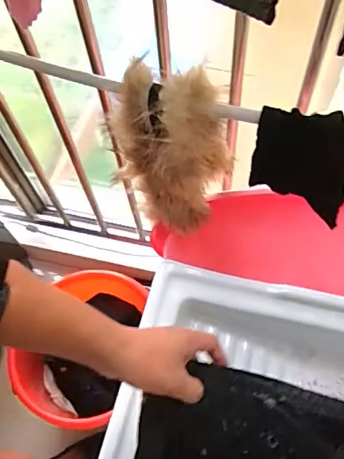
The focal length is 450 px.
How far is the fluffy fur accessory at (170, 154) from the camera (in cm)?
64.9
